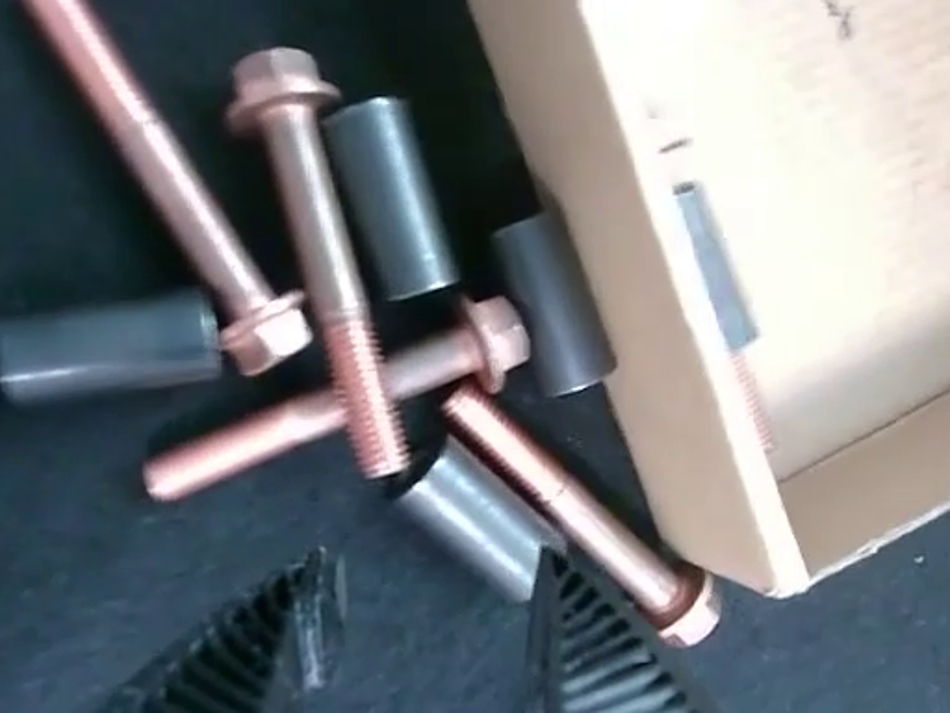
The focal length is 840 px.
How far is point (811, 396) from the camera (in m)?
0.208
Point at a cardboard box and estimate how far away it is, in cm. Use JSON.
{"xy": [835, 119], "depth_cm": 20.0}
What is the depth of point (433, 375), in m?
0.175
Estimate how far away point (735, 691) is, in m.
0.219
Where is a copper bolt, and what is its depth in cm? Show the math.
Pixel: (282, 91)
Opposite edges: (271, 49), (340, 399)
Span in pixels = √((340 - 271)² + (399 - 49)²) = 357 px
Actual span ≈ 6.6 cm
Depth = focal length × actual span / span in pixels = 840 × 6.6 / 357 = 15.5 cm
